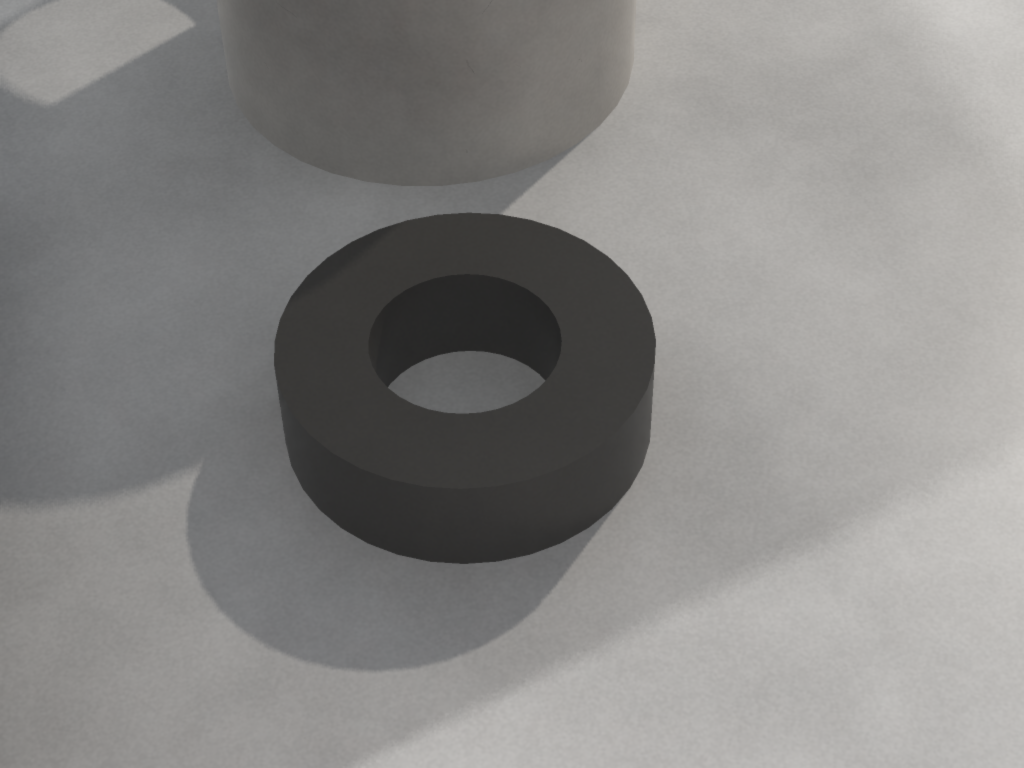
Q: Quick sanity check: point 483,174 more than 200 mm out from the camera?
A: yes
Q: So how far away from us is point 596,69 in this picture? (in mm) Just the number.
A: 375
Q: Quick one: depth of point 323,353? (in mm) Just the number.
A: 319
